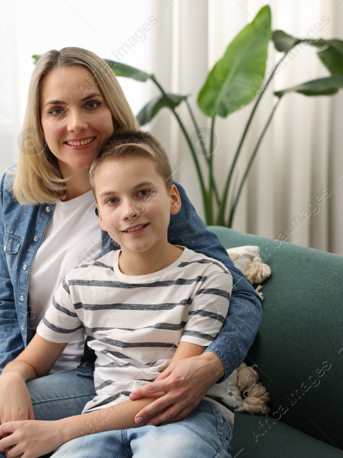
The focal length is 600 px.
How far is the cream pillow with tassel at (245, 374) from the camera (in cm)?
139.8
